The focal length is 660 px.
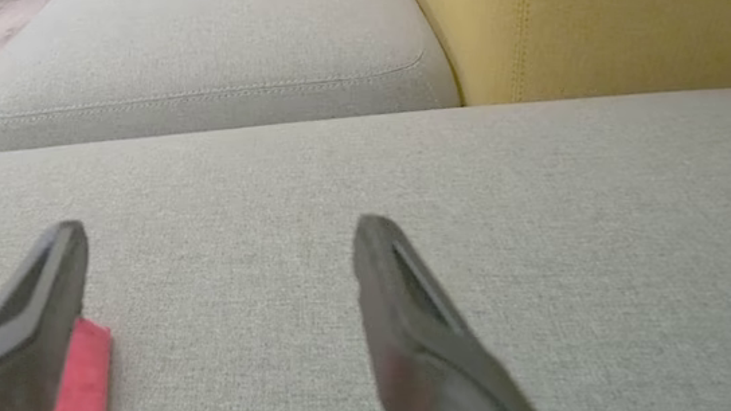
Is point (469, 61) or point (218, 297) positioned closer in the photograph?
point (218, 297)

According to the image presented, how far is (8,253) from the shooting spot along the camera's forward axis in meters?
0.35

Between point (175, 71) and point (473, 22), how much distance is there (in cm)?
30.1

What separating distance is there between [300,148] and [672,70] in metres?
0.34

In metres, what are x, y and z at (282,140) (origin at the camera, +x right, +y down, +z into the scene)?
(-0.058, -0.046, 0.466)

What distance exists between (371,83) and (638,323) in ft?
1.37

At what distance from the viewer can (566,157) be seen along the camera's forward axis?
1.401ft

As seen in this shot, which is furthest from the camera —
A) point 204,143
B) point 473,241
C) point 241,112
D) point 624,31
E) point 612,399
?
point 241,112

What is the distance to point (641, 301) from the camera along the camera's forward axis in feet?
1.05

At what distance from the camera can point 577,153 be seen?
0.43m

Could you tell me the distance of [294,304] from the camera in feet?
1.02

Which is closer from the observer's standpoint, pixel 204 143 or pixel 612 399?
pixel 612 399

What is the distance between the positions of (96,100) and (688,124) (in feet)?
1.69

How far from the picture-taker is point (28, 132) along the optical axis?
25.31 inches

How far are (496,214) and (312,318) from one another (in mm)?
122

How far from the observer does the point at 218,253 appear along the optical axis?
0.35m

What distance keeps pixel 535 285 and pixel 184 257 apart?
17.1 cm

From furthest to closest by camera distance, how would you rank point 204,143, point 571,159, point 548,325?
point 204,143, point 571,159, point 548,325

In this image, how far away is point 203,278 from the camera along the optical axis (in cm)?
32.9

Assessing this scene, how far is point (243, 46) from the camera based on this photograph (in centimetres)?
69.2

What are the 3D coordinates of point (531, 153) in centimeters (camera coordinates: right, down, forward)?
(9.7, -3.2, 43.1)

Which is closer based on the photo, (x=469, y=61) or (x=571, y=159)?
(x=571, y=159)

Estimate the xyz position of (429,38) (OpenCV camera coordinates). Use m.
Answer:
(0.066, -0.180, 0.739)
